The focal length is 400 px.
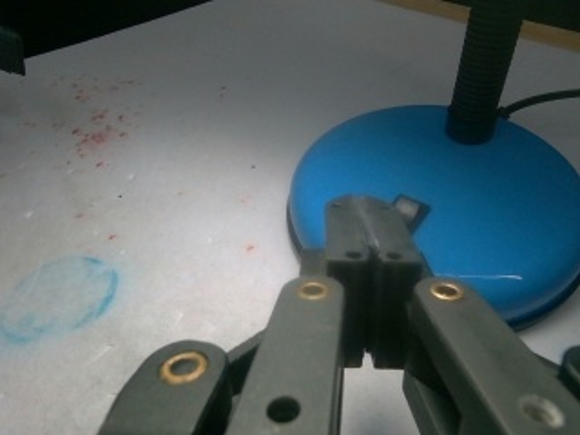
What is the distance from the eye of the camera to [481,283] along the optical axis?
0.136 meters

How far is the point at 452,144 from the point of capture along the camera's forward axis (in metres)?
0.193

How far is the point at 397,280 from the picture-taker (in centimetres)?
7.4

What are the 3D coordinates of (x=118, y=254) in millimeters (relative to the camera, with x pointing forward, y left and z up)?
(199, 83, -18)

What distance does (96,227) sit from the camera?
215mm

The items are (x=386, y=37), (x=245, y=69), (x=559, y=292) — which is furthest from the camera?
(x=386, y=37)

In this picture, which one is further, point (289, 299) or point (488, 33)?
point (488, 33)

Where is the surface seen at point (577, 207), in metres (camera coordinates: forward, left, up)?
(0.154, -0.121, 0.004)

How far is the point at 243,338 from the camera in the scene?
0.160 metres

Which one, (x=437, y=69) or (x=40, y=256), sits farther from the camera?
(x=437, y=69)

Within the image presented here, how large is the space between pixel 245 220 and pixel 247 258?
0.025 m

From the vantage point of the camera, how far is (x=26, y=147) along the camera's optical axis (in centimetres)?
27.7

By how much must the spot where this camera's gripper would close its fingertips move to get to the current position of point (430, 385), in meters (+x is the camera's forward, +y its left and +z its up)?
(-0.045, -0.005, -0.023)

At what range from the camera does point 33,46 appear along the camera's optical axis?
0.456 meters

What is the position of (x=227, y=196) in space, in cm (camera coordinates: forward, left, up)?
(22.2, 3.4, 1.1)

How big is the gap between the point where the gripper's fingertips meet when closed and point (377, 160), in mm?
89

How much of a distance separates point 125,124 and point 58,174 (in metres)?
0.059

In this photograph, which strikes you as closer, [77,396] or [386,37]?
[77,396]

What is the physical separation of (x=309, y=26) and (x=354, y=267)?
375 millimetres

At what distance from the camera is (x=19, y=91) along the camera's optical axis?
1.108 ft

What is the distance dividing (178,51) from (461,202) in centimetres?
30.9

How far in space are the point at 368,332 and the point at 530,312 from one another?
10.1cm

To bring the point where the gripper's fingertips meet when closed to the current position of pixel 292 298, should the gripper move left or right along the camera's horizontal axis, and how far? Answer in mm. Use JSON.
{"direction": "left", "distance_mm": 19}

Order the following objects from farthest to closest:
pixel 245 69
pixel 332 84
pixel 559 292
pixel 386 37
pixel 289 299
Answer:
1. pixel 386 37
2. pixel 245 69
3. pixel 332 84
4. pixel 559 292
5. pixel 289 299

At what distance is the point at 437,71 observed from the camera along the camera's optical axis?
30.3cm

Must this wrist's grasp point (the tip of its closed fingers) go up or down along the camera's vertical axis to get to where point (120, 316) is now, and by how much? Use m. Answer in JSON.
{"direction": "down", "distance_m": 0.036}

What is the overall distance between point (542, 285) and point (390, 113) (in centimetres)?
12.3
